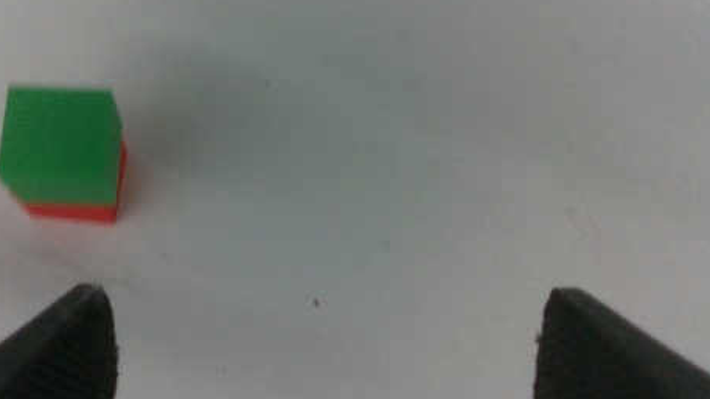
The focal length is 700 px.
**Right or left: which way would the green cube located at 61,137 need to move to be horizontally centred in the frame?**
right

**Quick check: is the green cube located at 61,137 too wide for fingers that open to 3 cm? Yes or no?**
yes

